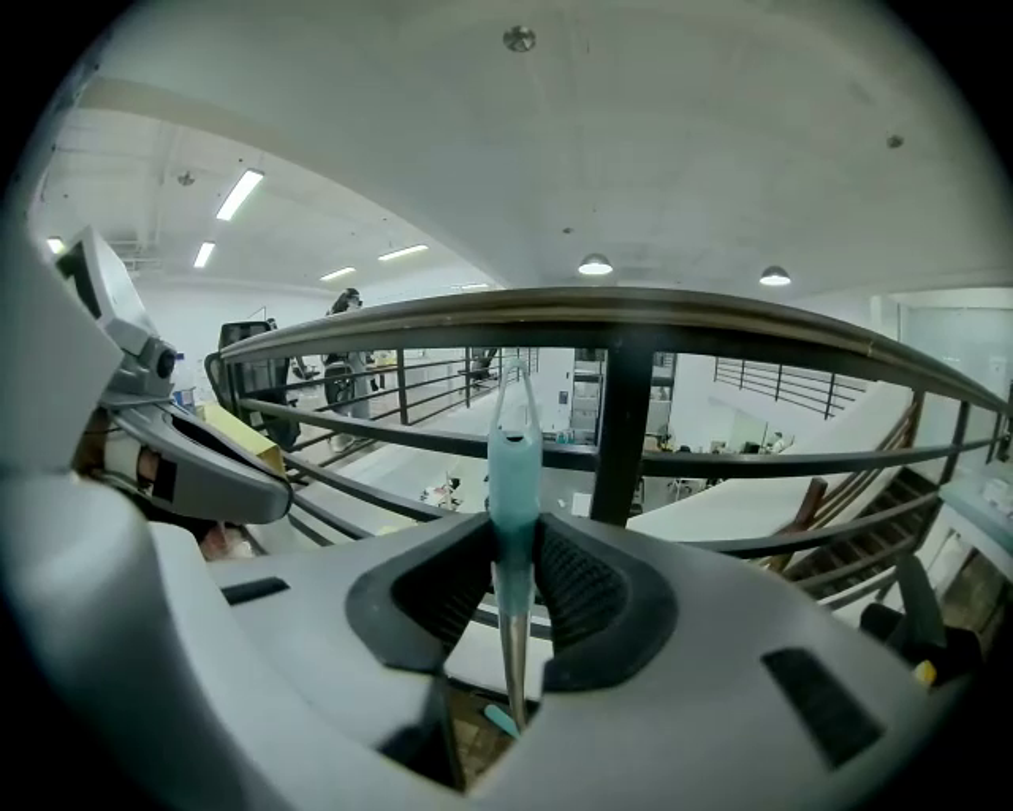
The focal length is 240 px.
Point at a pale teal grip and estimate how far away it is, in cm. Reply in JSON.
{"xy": [515, 452], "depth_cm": 9.3}
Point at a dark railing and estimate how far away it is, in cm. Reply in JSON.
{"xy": [630, 325], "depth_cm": 26.9}
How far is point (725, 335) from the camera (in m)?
0.235
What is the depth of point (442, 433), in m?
0.416
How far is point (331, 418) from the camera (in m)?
0.487
